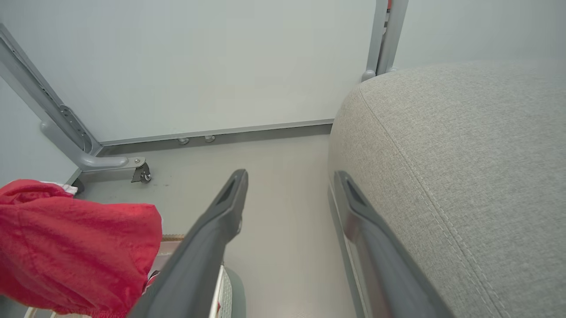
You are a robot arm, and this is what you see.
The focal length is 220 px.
The distance from the camera to the point at <65, 14> is 19 inches.
The distance from the camera to the point at <58, 14> is 19 inches.
The z-distance from the camera to the point at <206, 114> is 28 inches.
The scene depth at the point at <287, 222> is 22 inches.
Seen from the camera, the point at <160, 46> lies at a depth of 22 inches.
